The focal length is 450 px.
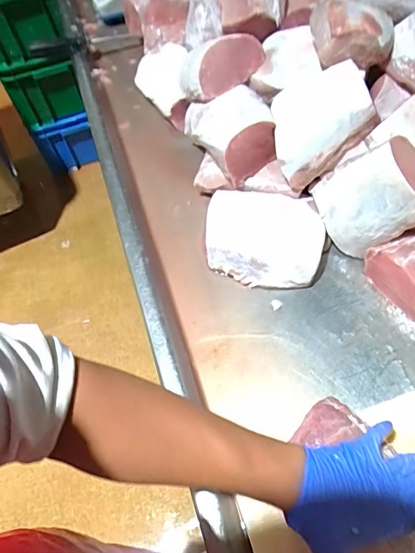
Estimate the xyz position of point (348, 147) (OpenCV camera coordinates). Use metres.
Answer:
(0.201, -0.183, 0.632)

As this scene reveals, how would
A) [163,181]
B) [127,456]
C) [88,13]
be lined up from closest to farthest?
[127,456] < [163,181] < [88,13]

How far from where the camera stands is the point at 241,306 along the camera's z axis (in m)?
0.64

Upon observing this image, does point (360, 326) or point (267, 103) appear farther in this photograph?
point (267, 103)

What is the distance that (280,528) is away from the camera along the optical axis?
1.531 ft

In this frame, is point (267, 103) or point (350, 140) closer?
point (350, 140)

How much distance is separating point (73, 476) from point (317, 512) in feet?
3.77

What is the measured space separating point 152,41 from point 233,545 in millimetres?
885

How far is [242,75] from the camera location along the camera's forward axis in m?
0.72

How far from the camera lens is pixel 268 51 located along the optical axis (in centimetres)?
75.7

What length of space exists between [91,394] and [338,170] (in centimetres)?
47.3

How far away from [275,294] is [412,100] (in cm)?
33.2

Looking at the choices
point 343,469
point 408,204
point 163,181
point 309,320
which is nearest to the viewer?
point 343,469

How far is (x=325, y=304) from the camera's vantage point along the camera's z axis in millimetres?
623

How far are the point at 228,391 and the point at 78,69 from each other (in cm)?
77.6

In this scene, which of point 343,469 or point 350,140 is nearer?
point 343,469

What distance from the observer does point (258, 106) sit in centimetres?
69.1

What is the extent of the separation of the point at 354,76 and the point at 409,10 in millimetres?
169

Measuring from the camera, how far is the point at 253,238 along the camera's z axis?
0.64 meters

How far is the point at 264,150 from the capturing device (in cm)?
66.8

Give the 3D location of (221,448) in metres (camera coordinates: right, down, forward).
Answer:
(0.011, 0.137, 0.352)

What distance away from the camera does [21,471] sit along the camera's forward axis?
135.2cm

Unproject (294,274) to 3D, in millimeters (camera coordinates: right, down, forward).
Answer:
(123, -3, 622)
